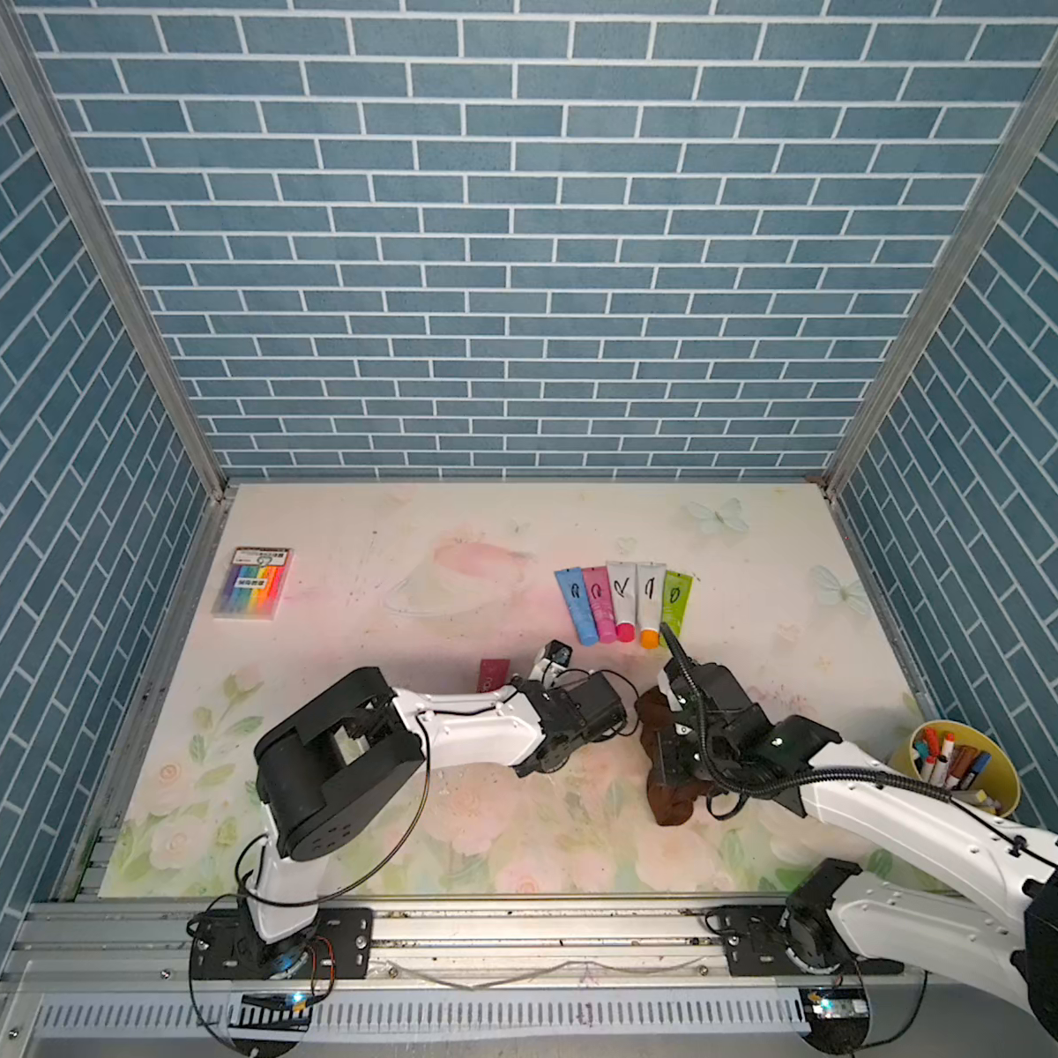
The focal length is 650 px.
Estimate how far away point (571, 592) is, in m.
1.054
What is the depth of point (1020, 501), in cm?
83.0
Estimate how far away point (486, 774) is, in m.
0.885
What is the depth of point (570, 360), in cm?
106.7
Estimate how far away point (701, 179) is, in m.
0.850
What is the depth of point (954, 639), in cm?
95.7
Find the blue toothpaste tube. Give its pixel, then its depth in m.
(572, 582), 1.072 m
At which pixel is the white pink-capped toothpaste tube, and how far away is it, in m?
(622, 575), 1.083 m
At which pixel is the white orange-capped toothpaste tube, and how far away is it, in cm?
(651, 577), 107.4 cm
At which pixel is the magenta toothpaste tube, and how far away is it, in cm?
(597, 577), 108.7 cm
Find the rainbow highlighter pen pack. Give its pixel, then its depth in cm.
(252, 586), 106.6 cm
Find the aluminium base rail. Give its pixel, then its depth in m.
(441, 980), 0.734 m
